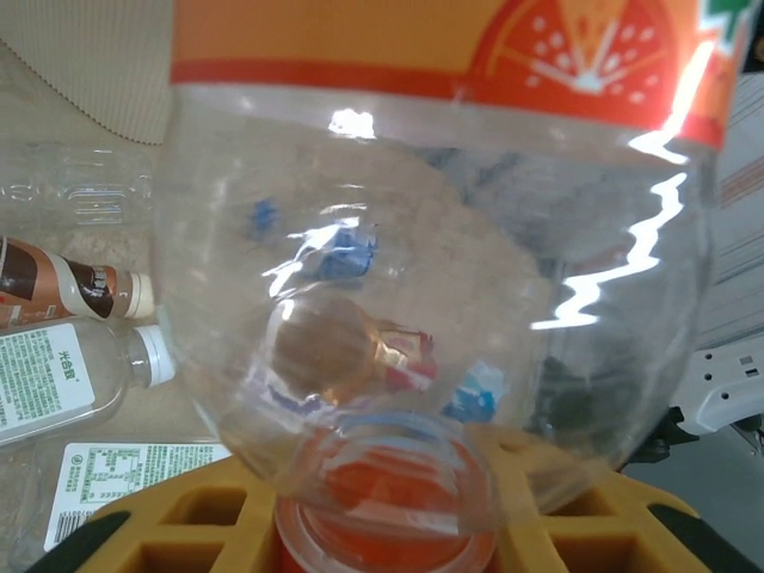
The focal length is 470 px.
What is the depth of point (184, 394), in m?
0.33
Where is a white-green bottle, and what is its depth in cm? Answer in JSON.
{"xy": [67, 370], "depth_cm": 26.5}
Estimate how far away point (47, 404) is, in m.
0.25
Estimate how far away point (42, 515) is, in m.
0.23
